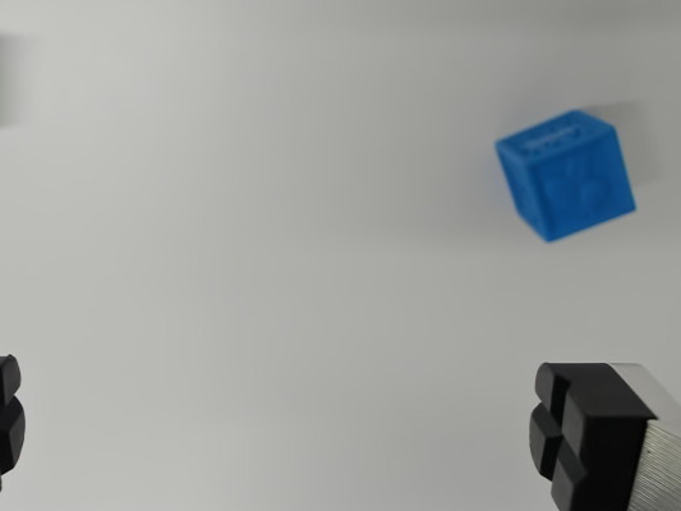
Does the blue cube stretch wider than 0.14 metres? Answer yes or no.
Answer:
No
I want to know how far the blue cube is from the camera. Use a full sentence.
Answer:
The camera's distance to the blue cube comes out to 0.379 metres.
